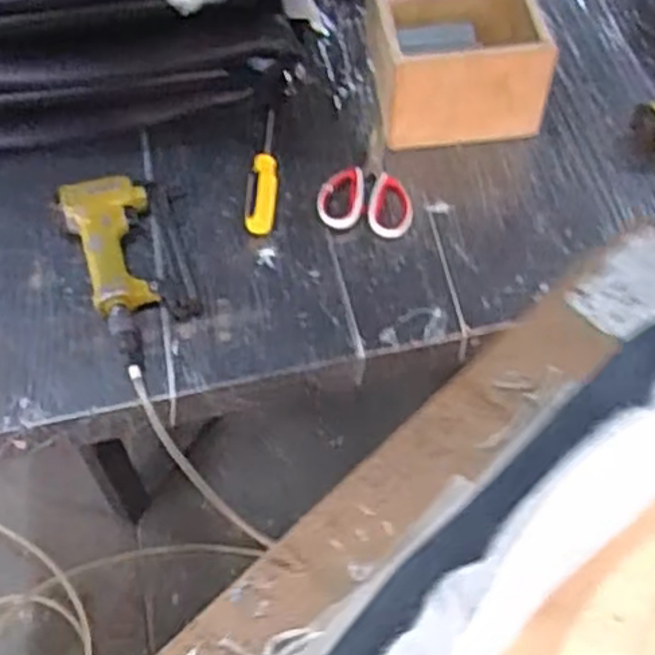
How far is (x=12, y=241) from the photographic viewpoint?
3.362 ft

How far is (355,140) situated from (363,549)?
0.699m

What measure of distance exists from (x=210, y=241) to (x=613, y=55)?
0.628 metres

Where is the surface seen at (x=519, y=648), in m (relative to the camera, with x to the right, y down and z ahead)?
(0.086, 0.143, 0.389)

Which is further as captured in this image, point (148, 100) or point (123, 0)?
point (148, 100)

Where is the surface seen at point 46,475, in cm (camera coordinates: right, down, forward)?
(-55.2, 28.9, 169.1)

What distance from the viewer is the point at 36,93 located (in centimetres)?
102.4

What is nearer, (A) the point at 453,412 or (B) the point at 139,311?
(A) the point at 453,412

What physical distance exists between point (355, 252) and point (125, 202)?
278mm

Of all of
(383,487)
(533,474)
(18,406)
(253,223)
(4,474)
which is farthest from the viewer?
(4,474)

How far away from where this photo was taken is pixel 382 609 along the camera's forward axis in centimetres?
36.3

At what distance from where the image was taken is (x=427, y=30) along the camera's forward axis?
1.056 metres

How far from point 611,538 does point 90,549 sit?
143.8 cm

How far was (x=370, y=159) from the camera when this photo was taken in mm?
1069

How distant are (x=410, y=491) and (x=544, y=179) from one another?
26.22 inches

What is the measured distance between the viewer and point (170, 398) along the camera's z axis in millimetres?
889

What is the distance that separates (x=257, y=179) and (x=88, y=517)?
940mm

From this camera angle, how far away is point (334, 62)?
1.202m

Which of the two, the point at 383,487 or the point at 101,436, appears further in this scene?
the point at 101,436

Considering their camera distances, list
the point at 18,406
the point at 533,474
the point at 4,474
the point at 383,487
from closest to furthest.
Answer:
the point at 533,474, the point at 383,487, the point at 18,406, the point at 4,474

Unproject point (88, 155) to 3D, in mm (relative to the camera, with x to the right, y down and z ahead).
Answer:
(-324, -233, 1132)

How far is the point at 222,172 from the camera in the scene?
1.052m

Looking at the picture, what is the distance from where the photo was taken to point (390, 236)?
1003 millimetres
